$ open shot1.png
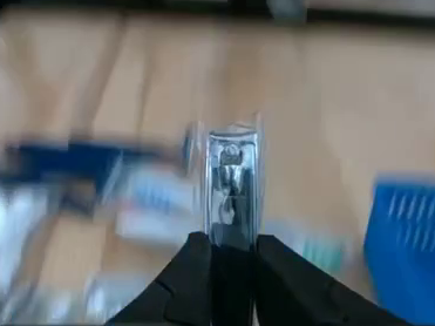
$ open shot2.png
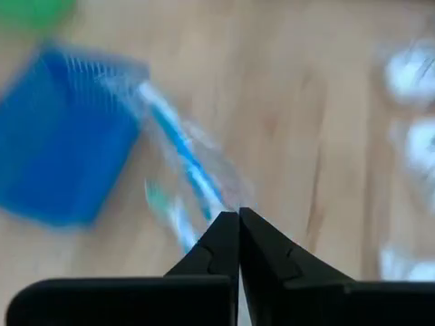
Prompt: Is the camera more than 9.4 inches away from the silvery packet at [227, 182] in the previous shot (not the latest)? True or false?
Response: False.

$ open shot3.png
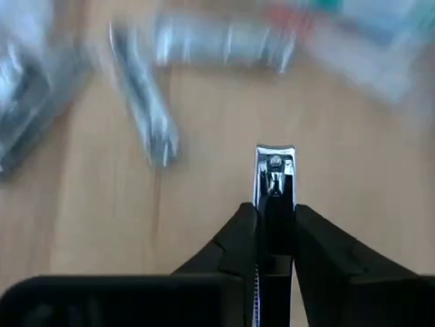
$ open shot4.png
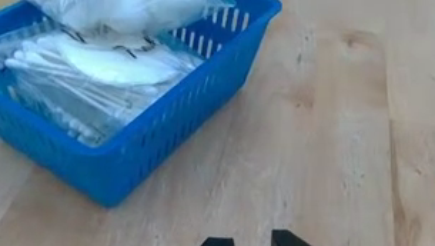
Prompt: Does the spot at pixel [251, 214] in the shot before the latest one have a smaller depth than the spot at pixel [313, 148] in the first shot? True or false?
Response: True.

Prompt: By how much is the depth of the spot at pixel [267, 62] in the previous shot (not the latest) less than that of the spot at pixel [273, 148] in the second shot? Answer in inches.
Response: 5.1 inches.

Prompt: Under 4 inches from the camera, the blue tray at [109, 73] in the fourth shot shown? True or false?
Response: False.

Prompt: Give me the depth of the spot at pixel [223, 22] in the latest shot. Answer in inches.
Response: Around 11.0 inches.

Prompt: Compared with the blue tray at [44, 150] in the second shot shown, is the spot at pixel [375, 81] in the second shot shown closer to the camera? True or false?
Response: False.

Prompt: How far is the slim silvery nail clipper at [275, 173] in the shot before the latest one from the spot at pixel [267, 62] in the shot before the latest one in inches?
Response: Around 3.6 inches.

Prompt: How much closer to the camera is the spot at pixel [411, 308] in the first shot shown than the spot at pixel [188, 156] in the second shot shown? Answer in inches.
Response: 3.4 inches.

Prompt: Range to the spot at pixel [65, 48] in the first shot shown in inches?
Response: Around 19.0 inches.

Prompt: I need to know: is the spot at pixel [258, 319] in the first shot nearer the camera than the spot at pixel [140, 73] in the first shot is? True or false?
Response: True.

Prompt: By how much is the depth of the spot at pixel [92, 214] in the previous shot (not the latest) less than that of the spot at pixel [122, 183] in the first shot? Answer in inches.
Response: 5.3 inches.

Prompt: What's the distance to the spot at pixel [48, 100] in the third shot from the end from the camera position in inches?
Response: Around 11.2 inches.

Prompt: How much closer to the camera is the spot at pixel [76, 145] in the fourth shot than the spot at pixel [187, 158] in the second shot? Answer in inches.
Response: 4.2 inches.

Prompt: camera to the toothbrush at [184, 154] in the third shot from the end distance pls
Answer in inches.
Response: Around 11.3 inches.

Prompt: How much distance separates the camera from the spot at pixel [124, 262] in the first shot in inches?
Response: Around 10.2 inches.

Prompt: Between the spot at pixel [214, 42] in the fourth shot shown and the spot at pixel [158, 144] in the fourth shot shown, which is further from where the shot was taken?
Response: The spot at pixel [214, 42] in the fourth shot shown.

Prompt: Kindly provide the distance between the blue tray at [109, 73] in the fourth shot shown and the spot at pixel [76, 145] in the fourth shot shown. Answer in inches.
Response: Around 1.8 inches.

